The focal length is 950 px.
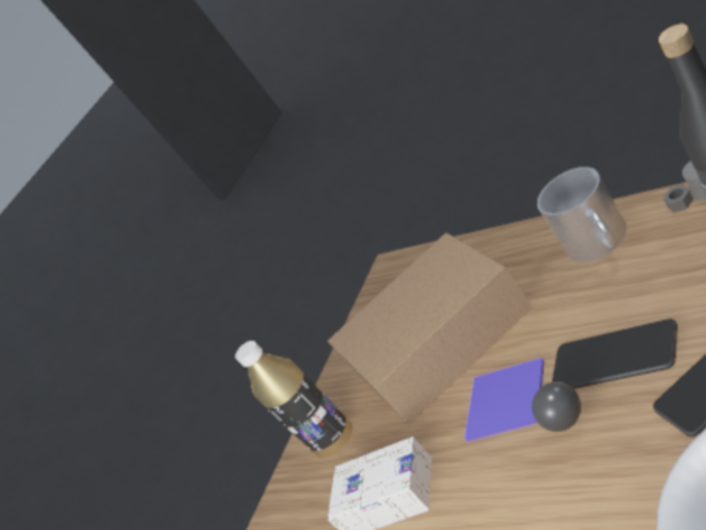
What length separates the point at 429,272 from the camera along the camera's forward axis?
1301mm

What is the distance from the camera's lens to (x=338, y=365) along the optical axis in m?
1.42

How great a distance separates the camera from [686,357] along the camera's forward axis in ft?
3.34

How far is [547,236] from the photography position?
4.397 feet

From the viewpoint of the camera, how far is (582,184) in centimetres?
126.7

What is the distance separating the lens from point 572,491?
3.222 ft

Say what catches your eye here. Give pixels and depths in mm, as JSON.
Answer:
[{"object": "tile", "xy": [504, 399], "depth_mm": 1138}, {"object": "box", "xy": [381, 488], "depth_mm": 1099}]

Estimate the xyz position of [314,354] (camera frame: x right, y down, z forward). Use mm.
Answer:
(-107, 250, 2689)

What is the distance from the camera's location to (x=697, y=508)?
0.86 m

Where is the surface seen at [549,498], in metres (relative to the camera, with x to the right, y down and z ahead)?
(0.209, 0.250, 0.995)

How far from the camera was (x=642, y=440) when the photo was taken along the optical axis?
0.97 metres
